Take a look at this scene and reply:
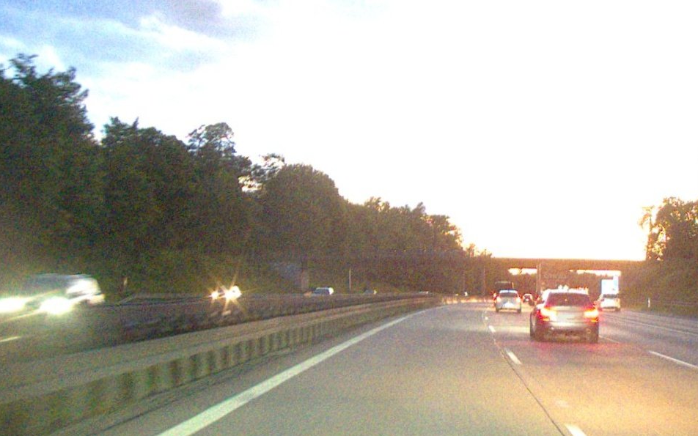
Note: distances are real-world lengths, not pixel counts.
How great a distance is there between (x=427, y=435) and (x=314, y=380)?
6787mm

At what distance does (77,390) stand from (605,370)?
11.2 metres

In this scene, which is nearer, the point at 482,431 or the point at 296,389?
the point at 482,431

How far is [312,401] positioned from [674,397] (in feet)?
17.0

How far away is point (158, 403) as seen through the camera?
15109 mm

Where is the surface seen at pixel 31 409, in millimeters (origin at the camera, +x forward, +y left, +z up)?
(12202, 3196, -1858)

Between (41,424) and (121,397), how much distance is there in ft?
9.34

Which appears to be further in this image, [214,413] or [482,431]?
[214,413]

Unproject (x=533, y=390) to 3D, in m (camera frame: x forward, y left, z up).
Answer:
(17.02, -2.68, -2.40)

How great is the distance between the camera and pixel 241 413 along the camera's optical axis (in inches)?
544

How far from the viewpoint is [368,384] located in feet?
59.0

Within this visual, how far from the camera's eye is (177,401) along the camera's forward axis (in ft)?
50.2

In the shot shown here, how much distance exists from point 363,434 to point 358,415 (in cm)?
177

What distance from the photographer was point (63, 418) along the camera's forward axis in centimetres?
1378

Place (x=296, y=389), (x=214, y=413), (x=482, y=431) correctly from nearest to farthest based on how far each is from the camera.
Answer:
(x=482, y=431) < (x=214, y=413) < (x=296, y=389)

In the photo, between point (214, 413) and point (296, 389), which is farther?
point (296, 389)

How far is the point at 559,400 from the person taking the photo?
50.9ft

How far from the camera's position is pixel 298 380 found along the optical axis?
60.9 ft

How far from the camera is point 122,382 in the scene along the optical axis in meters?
15.1

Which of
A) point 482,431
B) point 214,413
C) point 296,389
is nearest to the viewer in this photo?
point 482,431

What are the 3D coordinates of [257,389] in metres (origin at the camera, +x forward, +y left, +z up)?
(16.75, 1.28, -2.31)

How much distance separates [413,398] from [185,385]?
4.05 metres

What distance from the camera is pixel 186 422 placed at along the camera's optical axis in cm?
1293
